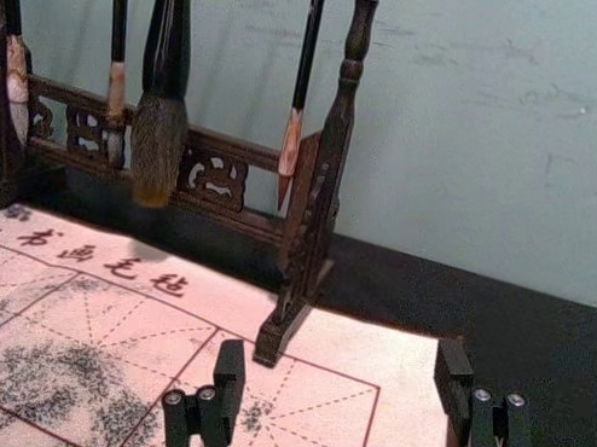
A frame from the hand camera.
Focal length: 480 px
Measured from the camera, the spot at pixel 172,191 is 30cm away.
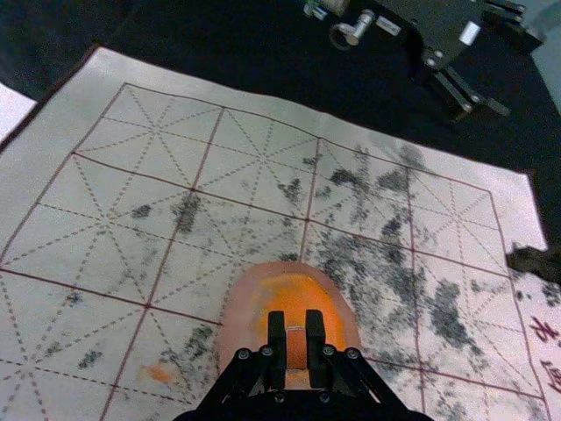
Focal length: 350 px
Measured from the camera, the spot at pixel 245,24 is 43cm away.
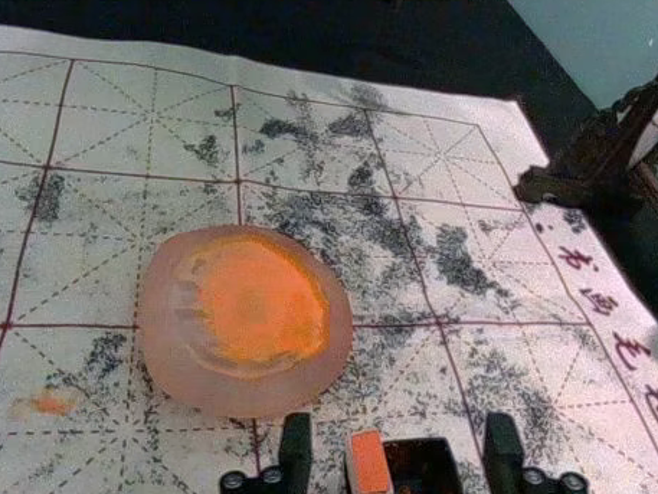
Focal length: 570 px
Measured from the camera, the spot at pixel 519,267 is 35cm away.
